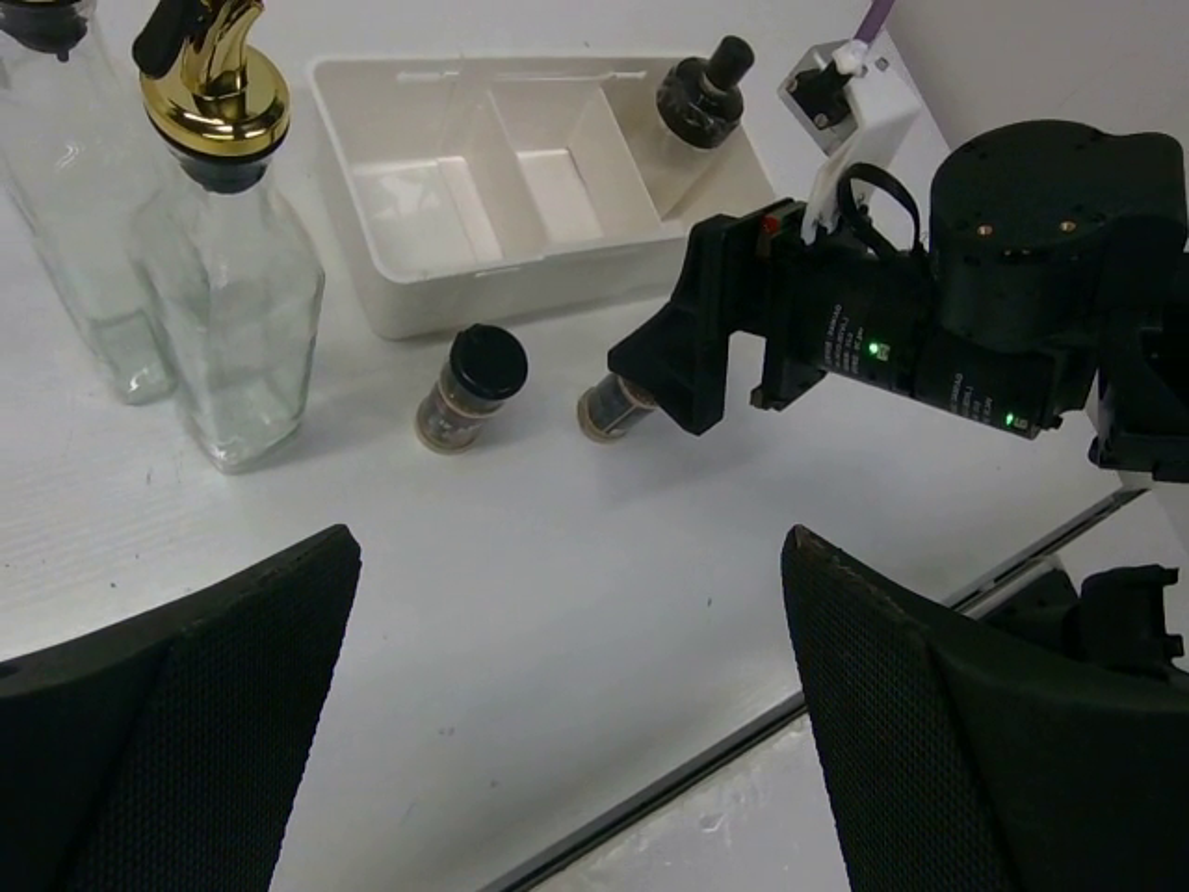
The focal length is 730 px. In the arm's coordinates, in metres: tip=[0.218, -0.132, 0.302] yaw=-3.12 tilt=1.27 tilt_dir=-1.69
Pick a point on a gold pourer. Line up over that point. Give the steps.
Gold pourer: at (216, 93)
Going straight down, the gripper lands at: (368, 650)
Error right in the image ≈ -0.085 m
Error up in the image ≈ 0.108 m
Image right, in the arm's axes = (cos(yaw), sin(yaw)) = (cos(-3.12), sin(-3.12)) = (-1.000, -0.022)
Image up, in the arm's axes = (-sin(yaw), cos(yaw)) = (0.022, -1.000)
Move = error right × image right + error up × image up = -0.085 × (-1.000, -0.022) + 0.108 × (0.022, -1.000) = (0.087, -0.106) m
Target = tip + move = (0.218, -0.132) + (0.087, -0.106) = (0.305, -0.238) m
Length of the move = √(0.087² + (-0.106)²) = 0.137 m
Lined up already (within 0.02 m)? 0.137 ≥ 0.02, so no
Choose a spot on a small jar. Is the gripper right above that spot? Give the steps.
Small jar: at (485, 372)
Going straight down, the gripper lands at: (368, 650)
Error right in the image ≈ 0.029 m
Error up in the image ≈ 0.128 m
Image right, in the arm's axes = (cos(yaw), sin(yaw)) = (cos(-3.12), sin(-3.12)) = (-1.000, -0.022)
Image up, in the arm's axes = (-sin(yaw), cos(yaw)) = (0.022, -1.000)
Move = error right × image right + error up × image up = 0.029 × (-1.000, -0.022) + 0.128 × (0.022, -1.000) = (-0.026, -0.129) m
Target = tip + move = (0.218, -0.132) + (-0.026, -0.129) = (0.192, -0.261) m
Length of the move = √((-0.026)² + (-0.129)²) = 0.132 m
Lined up (within 0.02 m)? 0.132 ≥ 0.02, so no
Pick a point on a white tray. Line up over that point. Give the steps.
White tray: at (489, 199)
Going straight down, the gripper lands at: (368, 650)
Error right in the image ≈ 0.045 m
Error up in the image ≈ 0.303 m
Image right, in the arm's axes = (cos(yaw), sin(yaw)) = (cos(-3.12), sin(-3.12)) = (-1.000, -0.022)
Image up, in the arm's axes = (-sin(yaw), cos(yaw)) = (0.022, -1.000)
Move = error right × image right + error up × image up = 0.045 × (-1.000, -0.022) + 0.303 × (0.022, -1.000) = (-0.038, -0.304) m
Target = tip + move = (0.218, -0.132) + (-0.038, -0.304) = (0.180, -0.436) m
Length of the move = √((-0.038)² + (-0.304)²) = 0.306 m
Lined up already (within 0.02 m)? 0.306 ≥ 0.02, so no
